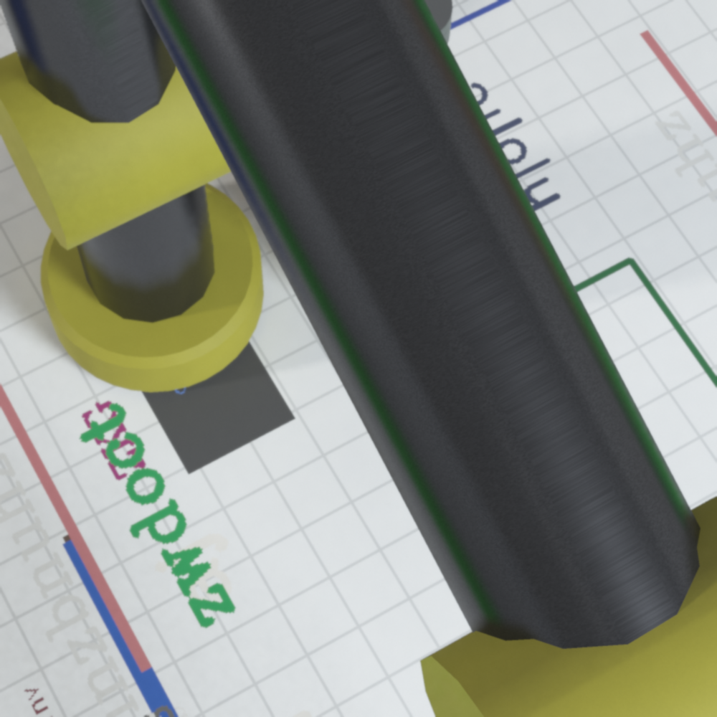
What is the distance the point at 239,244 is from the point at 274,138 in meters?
0.434

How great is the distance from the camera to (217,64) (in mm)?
407

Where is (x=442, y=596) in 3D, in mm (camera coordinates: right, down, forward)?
(37, 106, 806)

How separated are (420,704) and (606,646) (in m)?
0.397

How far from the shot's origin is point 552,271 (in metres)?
0.415

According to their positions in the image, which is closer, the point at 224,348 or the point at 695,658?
the point at 695,658

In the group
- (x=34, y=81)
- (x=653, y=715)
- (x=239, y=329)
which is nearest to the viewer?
(x=653, y=715)

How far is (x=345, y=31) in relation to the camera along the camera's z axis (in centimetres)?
40.0

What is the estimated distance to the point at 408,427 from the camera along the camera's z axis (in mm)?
408

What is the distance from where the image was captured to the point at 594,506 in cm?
40.1

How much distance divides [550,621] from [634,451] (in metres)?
0.043

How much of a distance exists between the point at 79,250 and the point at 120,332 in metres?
0.045

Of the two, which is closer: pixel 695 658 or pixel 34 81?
pixel 695 658

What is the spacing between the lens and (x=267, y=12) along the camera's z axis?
40.0 cm

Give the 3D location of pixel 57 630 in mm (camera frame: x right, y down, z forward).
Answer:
(-133, 120, 798)

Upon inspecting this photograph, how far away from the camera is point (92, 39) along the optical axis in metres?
0.639

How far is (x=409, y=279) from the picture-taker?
1.313ft

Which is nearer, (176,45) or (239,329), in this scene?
(176,45)

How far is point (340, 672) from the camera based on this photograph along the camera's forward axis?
79.2 cm

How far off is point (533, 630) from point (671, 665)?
0.031 meters

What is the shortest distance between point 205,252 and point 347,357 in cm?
39.5

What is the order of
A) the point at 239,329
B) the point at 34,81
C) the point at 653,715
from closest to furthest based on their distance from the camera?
1. the point at 653,715
2. the point at 34,81
3. the point at 239,329

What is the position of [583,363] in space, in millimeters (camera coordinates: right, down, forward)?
(51, 1, 409)
